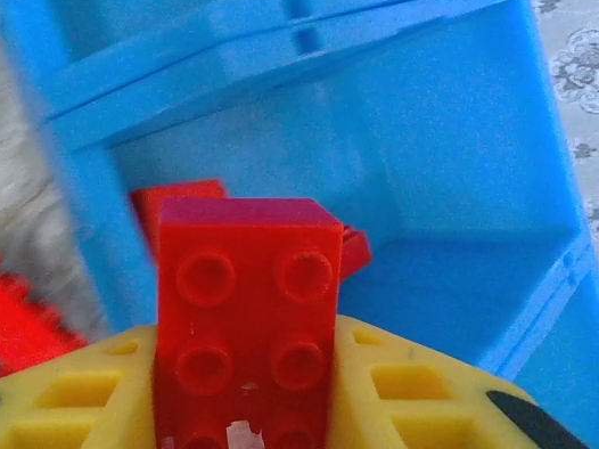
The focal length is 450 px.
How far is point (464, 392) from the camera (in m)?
0.062
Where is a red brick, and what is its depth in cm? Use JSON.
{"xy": [248, 318], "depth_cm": 7.5}
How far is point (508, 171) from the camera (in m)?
0.254
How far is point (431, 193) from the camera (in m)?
0.294
